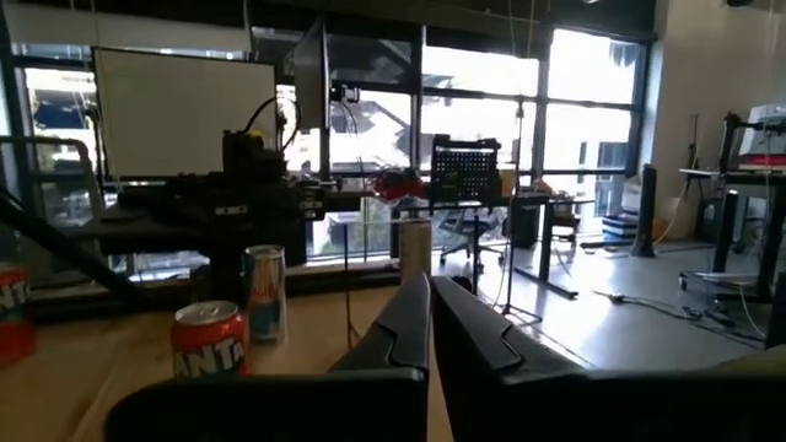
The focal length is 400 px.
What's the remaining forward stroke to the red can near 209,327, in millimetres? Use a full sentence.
Along the gripper's pointing direction, the red can near 209,327 lies ahead of the fingertips by 201 millimetres.
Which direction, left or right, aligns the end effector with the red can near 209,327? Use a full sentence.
To center on the red can near 209,327, the arm must translate left.
